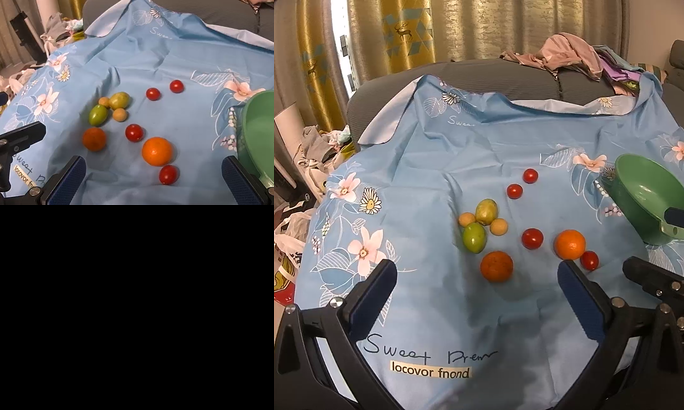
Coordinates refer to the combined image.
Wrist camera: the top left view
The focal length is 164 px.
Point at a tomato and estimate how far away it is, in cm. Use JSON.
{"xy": [168, 175], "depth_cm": 21.3}
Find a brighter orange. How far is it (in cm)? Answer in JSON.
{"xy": [157, 151], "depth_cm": 22.4}
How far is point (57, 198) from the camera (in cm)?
6.4
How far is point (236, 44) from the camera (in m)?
0.515
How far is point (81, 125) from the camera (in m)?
0.279
